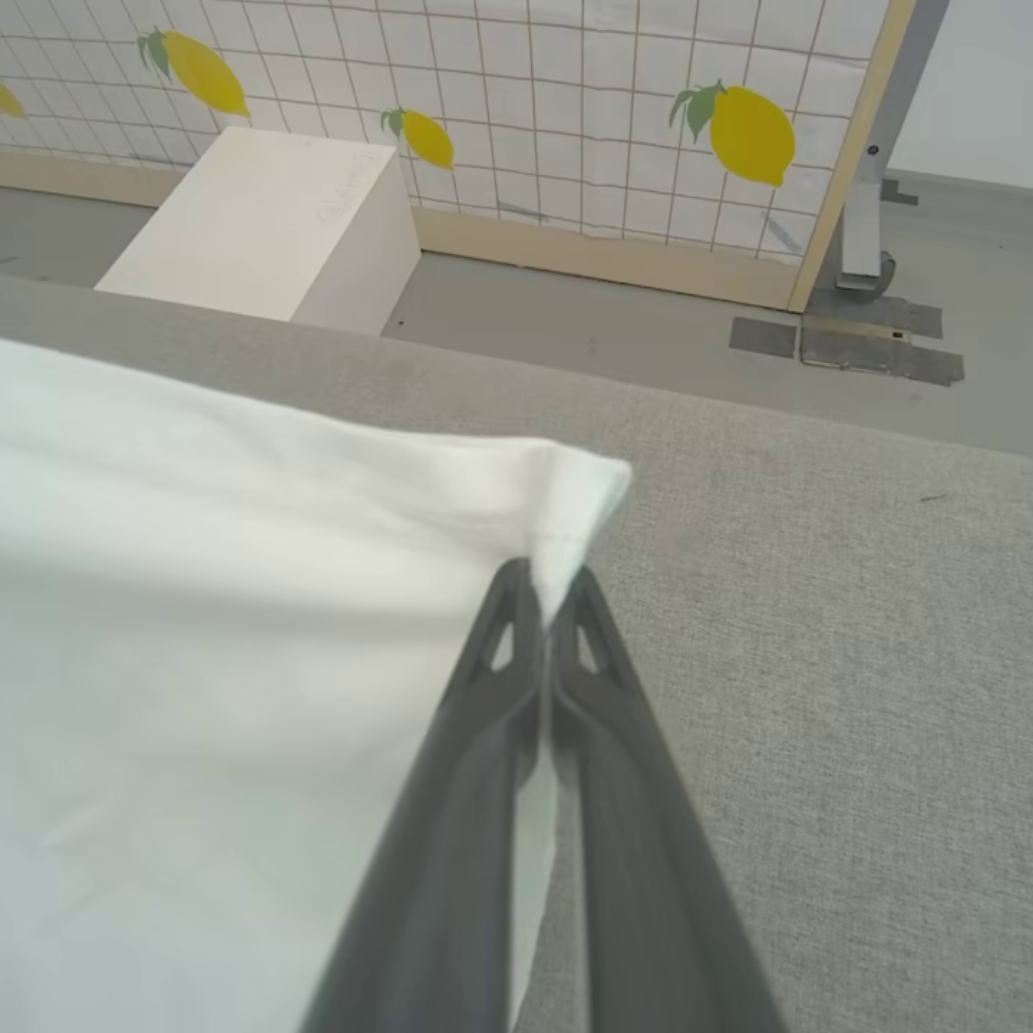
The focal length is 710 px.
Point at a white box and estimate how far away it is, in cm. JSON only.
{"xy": [276, 230], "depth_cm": 73.1}
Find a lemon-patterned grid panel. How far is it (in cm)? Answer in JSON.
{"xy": [531, 99], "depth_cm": 69.0}
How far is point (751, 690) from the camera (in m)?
0.242
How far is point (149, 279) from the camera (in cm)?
71.0
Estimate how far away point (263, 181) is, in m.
0.773
